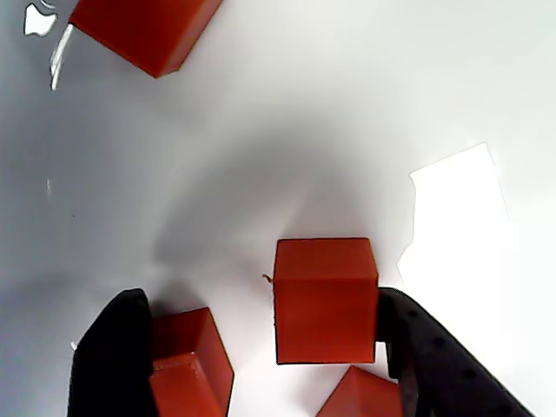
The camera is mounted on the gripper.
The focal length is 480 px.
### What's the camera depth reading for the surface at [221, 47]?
10.5 cm, roughly.

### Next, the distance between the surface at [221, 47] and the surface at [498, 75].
They're about 7.0 cm apart.

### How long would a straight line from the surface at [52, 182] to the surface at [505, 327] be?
About 13.6 cm apart.

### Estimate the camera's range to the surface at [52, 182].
Estimated at 10.8 cm.

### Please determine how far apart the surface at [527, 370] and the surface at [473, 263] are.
5.0 cm

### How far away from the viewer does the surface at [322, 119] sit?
About 11.2 cm from the camera.

